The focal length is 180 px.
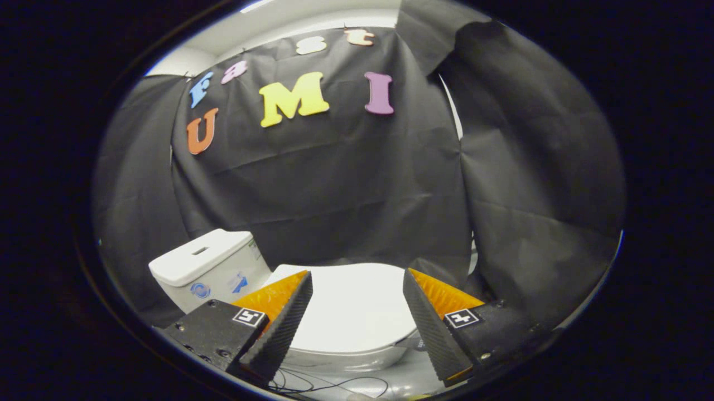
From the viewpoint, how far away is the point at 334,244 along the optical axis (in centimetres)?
108.1

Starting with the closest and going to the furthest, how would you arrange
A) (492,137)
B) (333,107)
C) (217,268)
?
(217,268) < (492,137) < (333,107)

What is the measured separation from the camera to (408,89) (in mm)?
802

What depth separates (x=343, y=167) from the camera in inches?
37.16

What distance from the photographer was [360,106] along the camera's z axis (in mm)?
845

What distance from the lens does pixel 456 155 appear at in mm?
841

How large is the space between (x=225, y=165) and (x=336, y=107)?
788 mm

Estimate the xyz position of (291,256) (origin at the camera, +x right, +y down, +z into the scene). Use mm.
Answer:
(-468, 404, 1078)

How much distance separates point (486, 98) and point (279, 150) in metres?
1.065

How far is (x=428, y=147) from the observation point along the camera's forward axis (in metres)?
0.905

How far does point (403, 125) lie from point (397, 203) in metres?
0.518

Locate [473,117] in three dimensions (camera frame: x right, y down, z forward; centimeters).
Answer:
(52.1, -46.1, 62.6)

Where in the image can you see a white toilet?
(357, 312)

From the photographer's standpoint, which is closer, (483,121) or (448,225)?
(483,121)

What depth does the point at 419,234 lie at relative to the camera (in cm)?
104.2

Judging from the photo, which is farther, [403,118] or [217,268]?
[403,118]

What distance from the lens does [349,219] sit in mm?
1040

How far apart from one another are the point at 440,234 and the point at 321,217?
0.708 metres
